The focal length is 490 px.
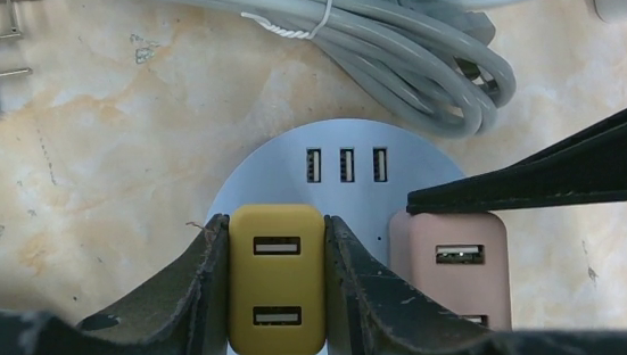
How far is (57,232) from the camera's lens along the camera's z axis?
0.585 ft

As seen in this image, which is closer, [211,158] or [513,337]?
[513,337]

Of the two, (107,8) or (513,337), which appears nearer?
(513,337)

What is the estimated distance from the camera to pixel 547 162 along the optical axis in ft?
0.359

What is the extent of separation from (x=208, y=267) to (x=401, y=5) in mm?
137

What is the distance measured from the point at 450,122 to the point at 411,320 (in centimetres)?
16.0

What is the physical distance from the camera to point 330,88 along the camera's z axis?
0.216 meters

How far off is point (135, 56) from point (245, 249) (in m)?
0.105

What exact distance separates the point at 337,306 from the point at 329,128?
9.3 centimetres

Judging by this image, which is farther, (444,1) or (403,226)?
(444,1)

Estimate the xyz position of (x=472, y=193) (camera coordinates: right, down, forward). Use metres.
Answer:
(0.038, 0.004, 0.123)

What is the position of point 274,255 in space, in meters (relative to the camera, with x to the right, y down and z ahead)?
(-0.010, 0.020, 0.127)

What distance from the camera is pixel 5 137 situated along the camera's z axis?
0.173 metres

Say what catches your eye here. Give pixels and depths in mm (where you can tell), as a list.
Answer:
- yellow USB plug [275,280]: 127 mm
- coiled grey cable [323,6]
- round pale-blue socket hub [346,157]: 178 mm
- pink USB plug [454,261]: 131 mm

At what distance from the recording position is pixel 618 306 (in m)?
0.271

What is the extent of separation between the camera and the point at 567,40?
0.862 ft

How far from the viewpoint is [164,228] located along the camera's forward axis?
19.2 centimetres

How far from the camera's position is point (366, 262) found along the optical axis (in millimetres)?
108
